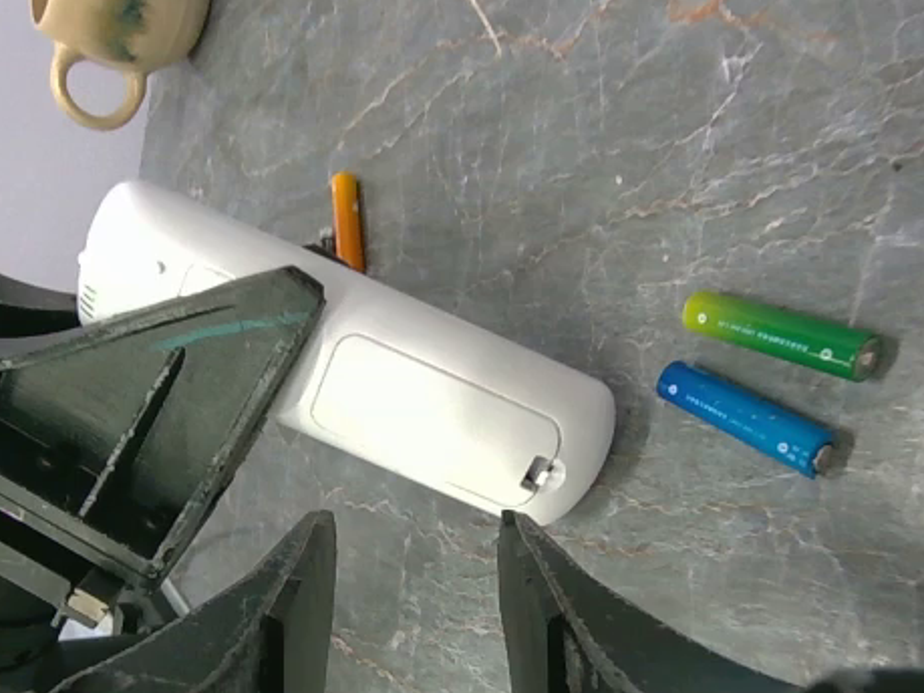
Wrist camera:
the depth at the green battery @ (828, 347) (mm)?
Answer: Around 158 millimetres.
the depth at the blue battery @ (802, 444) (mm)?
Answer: Around 161 millimetres.
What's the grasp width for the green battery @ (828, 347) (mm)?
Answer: Around 10 millimetres.
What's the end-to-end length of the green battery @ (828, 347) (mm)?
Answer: Around 43 millimetres.
